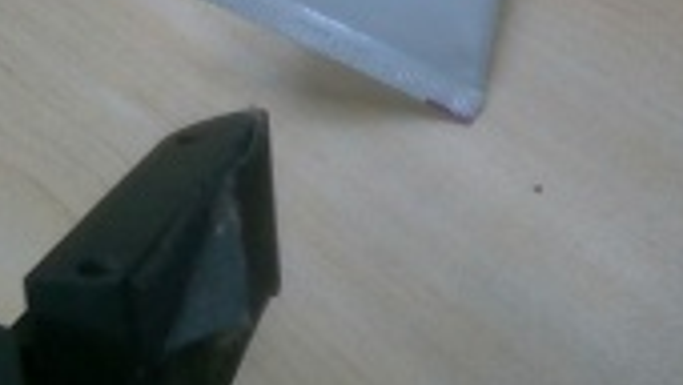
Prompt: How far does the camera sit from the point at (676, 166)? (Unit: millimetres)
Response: about 130 millimetres

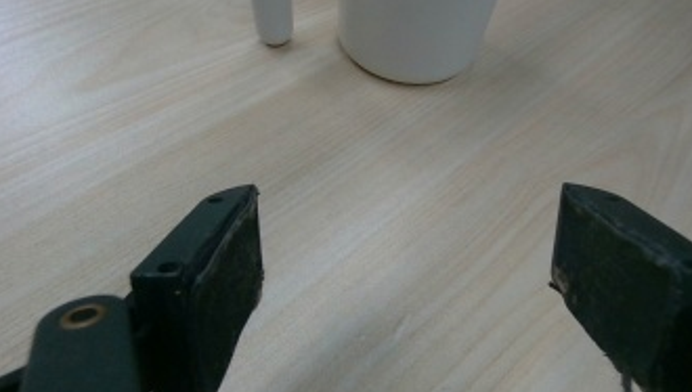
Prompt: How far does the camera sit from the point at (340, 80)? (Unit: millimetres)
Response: about 210 millimetres

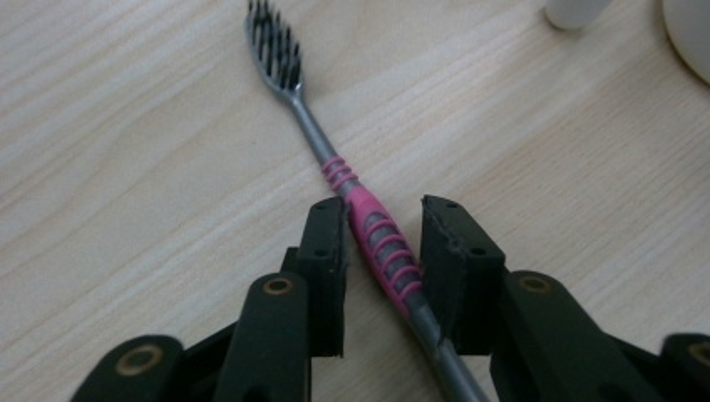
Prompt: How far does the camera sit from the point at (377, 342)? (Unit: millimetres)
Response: about 109 millimetres

